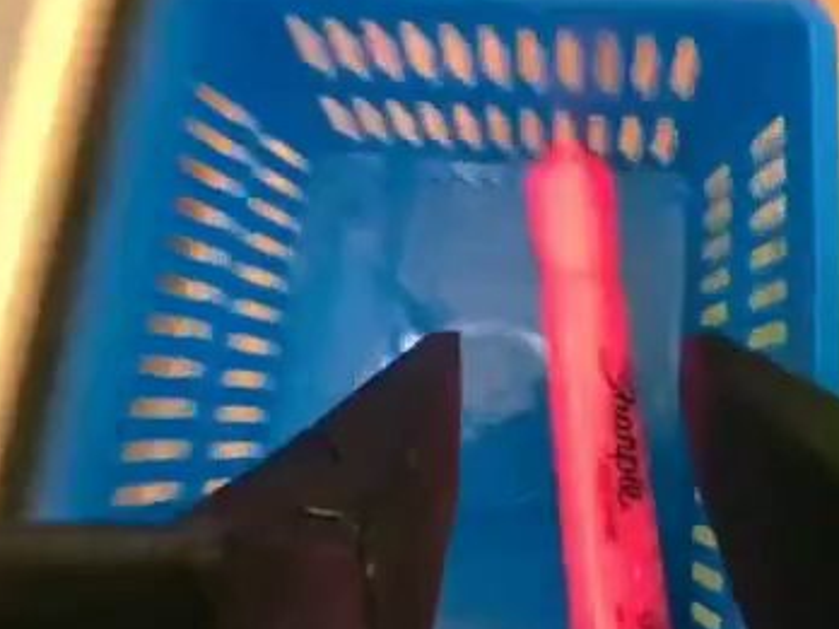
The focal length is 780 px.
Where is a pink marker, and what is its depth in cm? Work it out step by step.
Location: (579, 372)
Edge pixels: (551, 407), (635, 398)
Apparent size = √((635 - 551)² + (407 - 398)²) = 84 px
Actual size ≈ 1.6 cm
Distance = focal length · actual size / apparent size = 780 · 1.6 / 84 = 14.9 cm
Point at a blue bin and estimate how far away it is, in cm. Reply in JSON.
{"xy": [215, 278], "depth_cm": 14.9}
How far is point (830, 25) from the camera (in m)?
0.123
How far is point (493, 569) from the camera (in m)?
0.157
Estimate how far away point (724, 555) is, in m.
0.092
